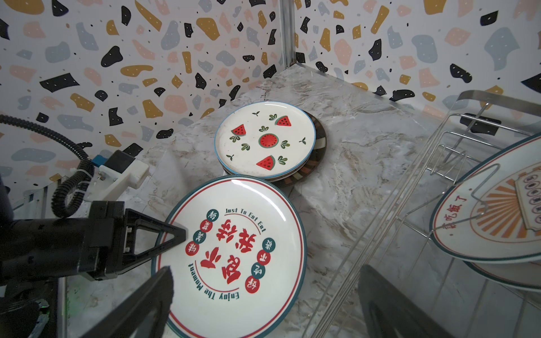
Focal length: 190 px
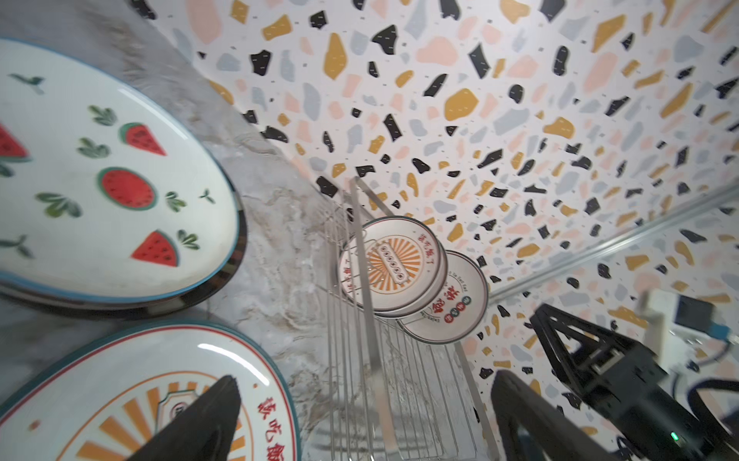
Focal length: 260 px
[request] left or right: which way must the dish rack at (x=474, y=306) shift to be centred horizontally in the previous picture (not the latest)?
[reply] left
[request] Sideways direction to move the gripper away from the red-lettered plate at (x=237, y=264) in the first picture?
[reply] right
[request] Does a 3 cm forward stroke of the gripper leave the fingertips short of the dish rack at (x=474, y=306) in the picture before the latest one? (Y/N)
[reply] Y
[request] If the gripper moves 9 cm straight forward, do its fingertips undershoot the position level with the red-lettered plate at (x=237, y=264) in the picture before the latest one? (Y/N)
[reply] Y
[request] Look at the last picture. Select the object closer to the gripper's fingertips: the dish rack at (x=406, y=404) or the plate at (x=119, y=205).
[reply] the plate
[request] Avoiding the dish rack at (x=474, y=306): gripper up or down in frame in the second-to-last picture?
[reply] up
